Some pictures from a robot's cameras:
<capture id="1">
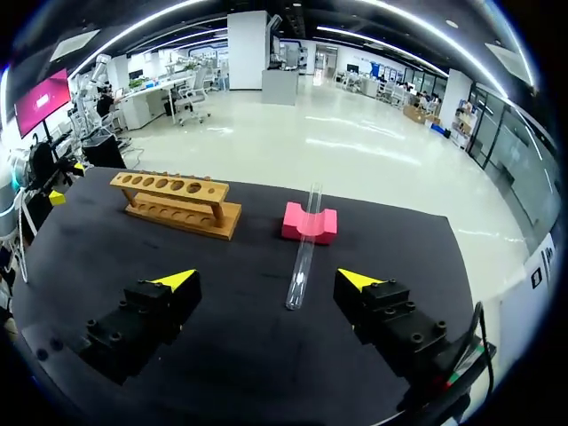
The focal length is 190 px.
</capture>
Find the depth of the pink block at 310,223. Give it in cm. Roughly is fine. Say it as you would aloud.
Twenty-eight centimetres
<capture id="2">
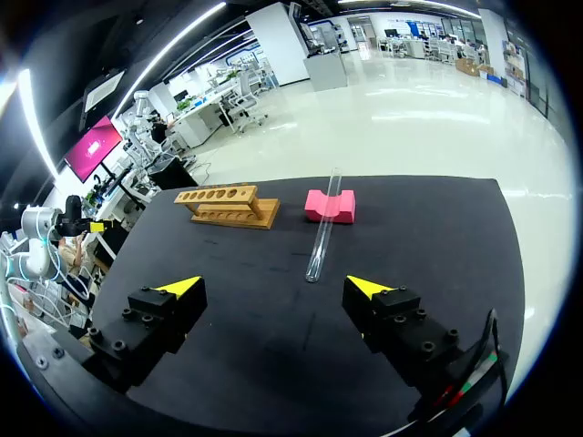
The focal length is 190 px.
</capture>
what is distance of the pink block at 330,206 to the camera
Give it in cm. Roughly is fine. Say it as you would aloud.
Thirty-two centimetres
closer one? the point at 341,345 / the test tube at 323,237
The point at 341,345
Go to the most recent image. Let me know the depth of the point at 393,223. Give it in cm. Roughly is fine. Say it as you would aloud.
Twenty-seven centimetres
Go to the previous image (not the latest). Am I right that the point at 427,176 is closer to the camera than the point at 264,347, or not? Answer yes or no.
No
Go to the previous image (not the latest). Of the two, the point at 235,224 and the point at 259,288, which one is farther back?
The point at 235,224
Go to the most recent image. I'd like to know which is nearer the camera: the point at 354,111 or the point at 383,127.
The point at 383,127
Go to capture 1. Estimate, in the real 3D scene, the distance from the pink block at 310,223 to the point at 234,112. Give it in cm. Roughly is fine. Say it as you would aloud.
Three hundred twenty-four centimetres
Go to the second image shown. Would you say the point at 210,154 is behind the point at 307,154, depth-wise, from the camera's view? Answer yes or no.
Yes
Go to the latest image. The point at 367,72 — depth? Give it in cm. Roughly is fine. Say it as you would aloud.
Three hundred eight centimetres
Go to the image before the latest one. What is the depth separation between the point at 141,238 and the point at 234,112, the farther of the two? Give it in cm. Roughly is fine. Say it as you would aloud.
Two hundred sixty-nine centimetres
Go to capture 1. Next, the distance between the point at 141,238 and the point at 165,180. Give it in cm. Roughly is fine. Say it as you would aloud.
Twelve centimetres
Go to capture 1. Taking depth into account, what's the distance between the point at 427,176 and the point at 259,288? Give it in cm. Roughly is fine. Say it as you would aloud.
Two hundred eighty-seven centimetres
